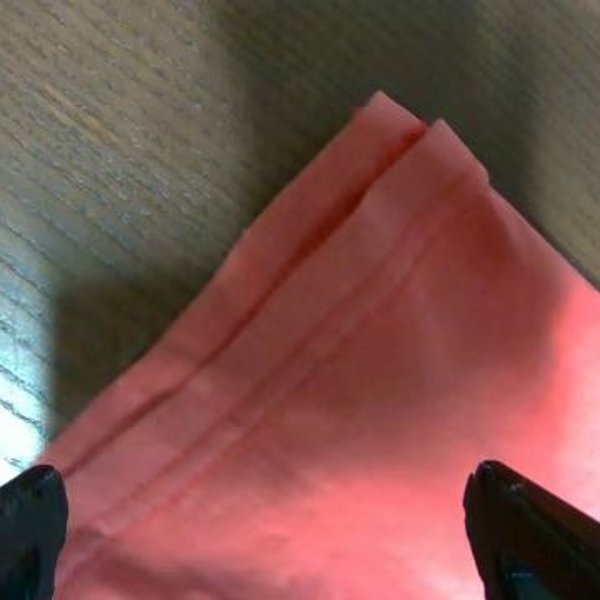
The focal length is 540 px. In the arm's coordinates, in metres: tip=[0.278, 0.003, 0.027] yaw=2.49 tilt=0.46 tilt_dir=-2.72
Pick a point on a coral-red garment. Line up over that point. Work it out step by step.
Coral-red garment: at (394, 349)
Going straight down, the gripper lands at: (226, 428)
Offset right in the picture ≈ 0.045 m
Offset up in the picture ≈ 0.019 m
Picture right, in the arm's axes = (cos(yaw), sin(yaw)) = (cos(2.49), sin(2.49)) = (-0.795, 0.606)
Picture up, in the arm's axes = (-sin(yaw), cos(yaw)) = (-0.606, -0.795)
Move = offset right · picture right + offset up · picture up = 0.045 · (-0.795, 0.606) + 0.019 · (-0.606, -0.795) = (-0.047, 0.012) m
Goal = tip + move = (0.278, 0.003) + (-0.047, 0.012) = (0.231, 0.015) m
Length of the move = √((-0.047)² + 0.012²) = 0.049 m
Already lined up (within 0.02 m)? 0.049 ≥ 0.02, so no
